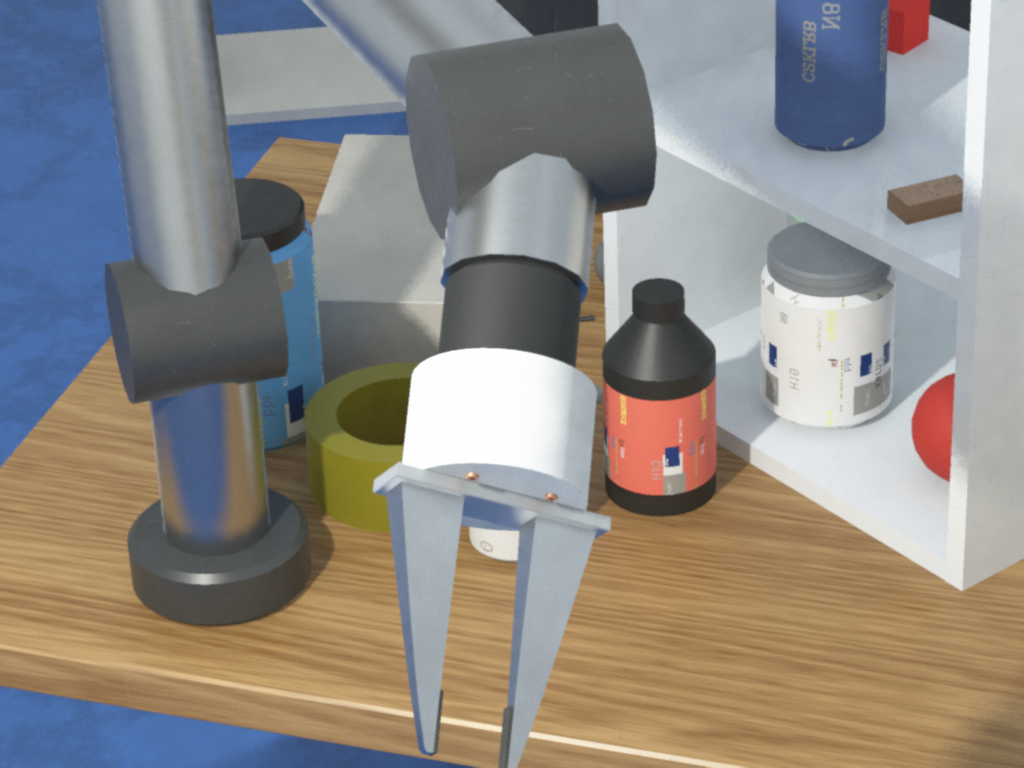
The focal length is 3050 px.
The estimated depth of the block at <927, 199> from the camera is 1.66 m.
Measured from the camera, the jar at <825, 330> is 1.78 m away.
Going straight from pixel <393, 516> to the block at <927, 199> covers 0.58 m.
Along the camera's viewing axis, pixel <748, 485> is 1.80 m out.
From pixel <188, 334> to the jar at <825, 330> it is 0.39 m.
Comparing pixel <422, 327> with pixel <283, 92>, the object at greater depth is pixel <283, 92>.
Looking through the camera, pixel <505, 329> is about 1.19 m away.
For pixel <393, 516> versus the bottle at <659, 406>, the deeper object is the bottle at <659, 406>.
